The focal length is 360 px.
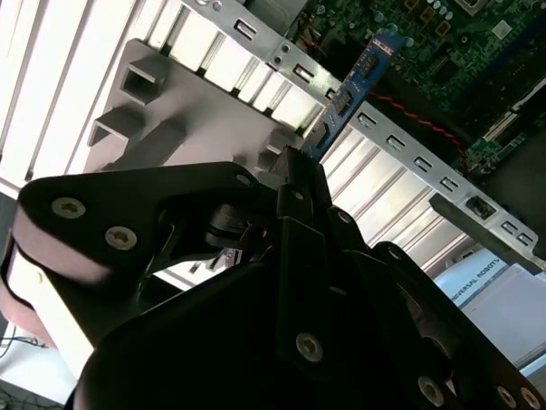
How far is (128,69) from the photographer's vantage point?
0.323 meters

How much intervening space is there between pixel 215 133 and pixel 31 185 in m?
0.319

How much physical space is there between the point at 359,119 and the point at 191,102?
224 millimetres

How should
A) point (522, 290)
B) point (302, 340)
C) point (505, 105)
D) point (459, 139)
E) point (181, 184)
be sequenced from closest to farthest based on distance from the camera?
point (302, 340) → point (181, 184) → point (459, 139) → point (505, 105) → point (522, 290)

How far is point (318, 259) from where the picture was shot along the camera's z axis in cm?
9.3

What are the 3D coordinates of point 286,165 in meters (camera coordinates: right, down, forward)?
(0.006, -0.017, 0.151)

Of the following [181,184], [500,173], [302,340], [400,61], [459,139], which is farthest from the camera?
[500,173]

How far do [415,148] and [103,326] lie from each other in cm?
18.8

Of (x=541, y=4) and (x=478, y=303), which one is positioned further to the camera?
(x=478, y=303)

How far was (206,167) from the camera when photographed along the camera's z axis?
0.371 feet

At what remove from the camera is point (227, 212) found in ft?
0.366

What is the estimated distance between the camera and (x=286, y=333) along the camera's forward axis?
0.068m

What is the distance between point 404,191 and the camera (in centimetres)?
40.7

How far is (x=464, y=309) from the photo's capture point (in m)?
0.455

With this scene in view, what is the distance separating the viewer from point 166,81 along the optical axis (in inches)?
14.27

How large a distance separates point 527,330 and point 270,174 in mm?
514

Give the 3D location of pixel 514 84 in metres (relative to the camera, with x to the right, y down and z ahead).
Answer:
(0.193, -0.096, 0.281)

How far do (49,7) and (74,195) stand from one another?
36.3 cm

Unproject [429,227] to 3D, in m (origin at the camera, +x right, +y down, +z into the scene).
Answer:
(0.187, 0.027, 0.428)

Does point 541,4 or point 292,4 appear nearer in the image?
point 292,4

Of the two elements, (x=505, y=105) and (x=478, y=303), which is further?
(x=478, y=303)

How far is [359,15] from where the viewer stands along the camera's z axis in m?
0.312

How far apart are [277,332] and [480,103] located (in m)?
0.319
